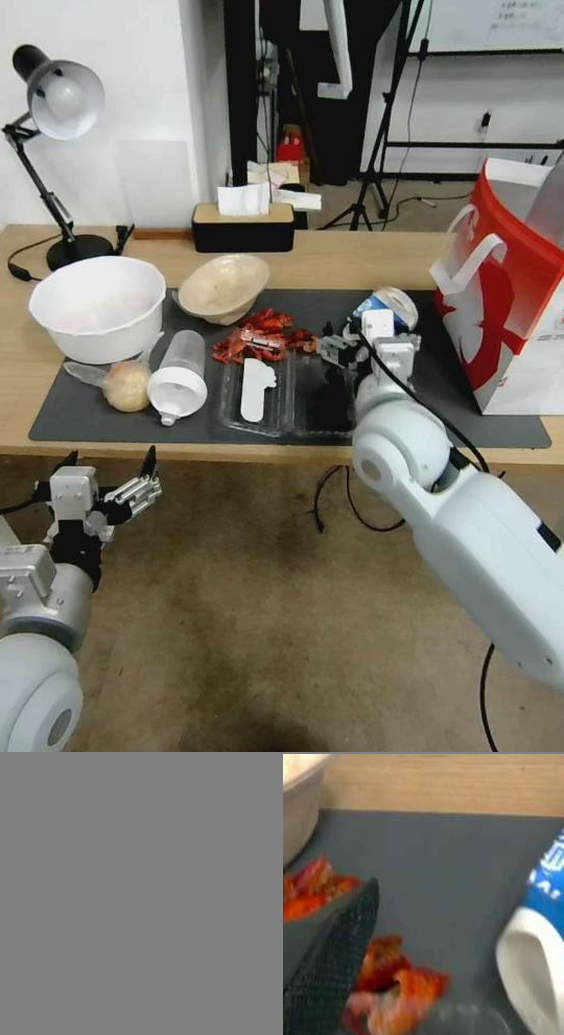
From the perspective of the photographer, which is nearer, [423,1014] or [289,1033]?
[289,1033]

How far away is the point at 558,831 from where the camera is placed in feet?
1.067

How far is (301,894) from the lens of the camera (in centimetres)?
26.8

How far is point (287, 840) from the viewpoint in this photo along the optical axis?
30.4 cm

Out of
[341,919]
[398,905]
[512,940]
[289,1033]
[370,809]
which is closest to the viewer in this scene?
[289,1033]

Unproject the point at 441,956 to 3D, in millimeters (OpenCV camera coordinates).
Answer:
(13, 32, 247)

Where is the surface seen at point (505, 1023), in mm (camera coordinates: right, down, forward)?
(49, 59, 210)

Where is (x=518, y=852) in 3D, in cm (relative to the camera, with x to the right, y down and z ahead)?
(8.6, -2.9, 31.1)

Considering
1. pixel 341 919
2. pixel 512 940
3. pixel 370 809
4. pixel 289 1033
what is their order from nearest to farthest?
pixel 289 1033 < pixel 341 919 < pixel 512 940 < pixel 370 809

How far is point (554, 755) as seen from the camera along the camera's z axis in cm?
43.0

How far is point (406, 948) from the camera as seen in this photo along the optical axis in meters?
0.255

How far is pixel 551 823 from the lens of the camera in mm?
335

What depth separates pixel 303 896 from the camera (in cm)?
26.5

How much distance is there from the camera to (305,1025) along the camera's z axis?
0.084m

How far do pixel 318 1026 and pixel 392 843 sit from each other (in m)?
0.252

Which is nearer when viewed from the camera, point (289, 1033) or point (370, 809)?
point (289, 1033)

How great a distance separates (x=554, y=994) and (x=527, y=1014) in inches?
1.19

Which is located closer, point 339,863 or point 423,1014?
point 423,1014

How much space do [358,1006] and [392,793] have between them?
23.0cm

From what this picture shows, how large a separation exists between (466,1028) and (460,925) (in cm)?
7.7

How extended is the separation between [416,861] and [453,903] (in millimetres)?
53

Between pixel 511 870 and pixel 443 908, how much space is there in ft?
0.218

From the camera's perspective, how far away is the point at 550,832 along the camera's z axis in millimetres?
326
